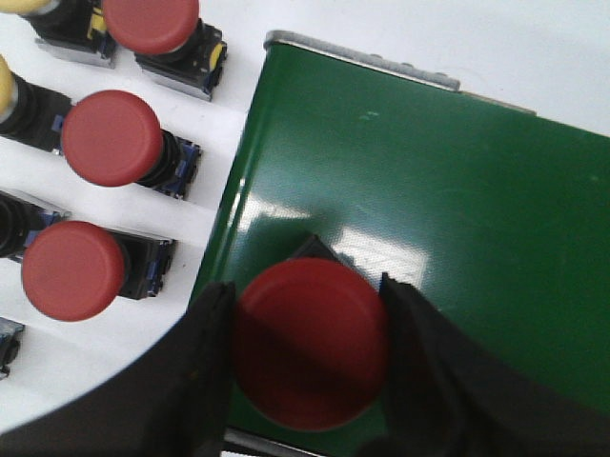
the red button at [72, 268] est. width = 3.7 cm
